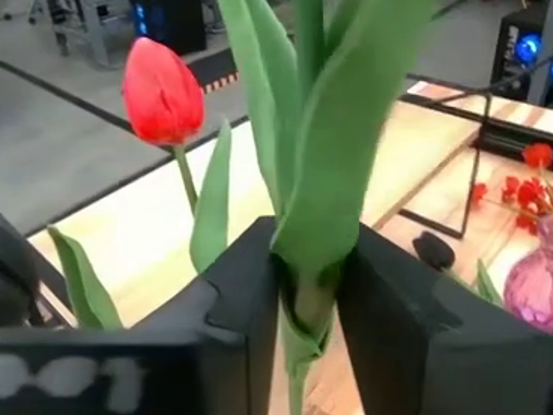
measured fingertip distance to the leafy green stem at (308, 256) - 19 mm
